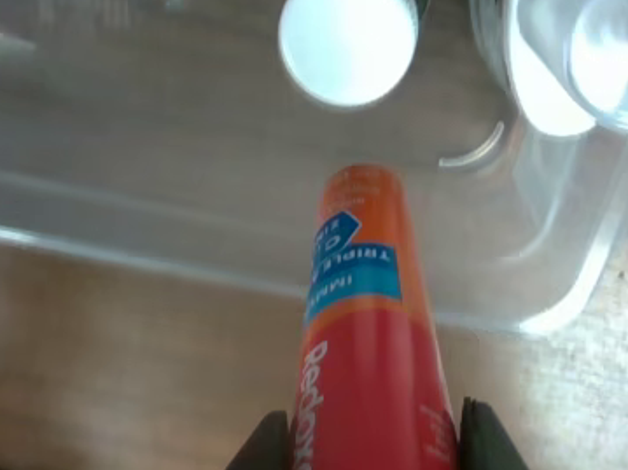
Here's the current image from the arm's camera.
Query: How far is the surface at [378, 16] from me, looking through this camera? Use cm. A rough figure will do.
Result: Somewhere near 12 cm.
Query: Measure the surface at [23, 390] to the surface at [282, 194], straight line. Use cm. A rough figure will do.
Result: I get 22 cm.
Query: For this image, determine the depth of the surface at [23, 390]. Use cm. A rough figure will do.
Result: Roughly 36 cm from the viewpoint.
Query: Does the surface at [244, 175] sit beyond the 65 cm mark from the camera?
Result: Nope
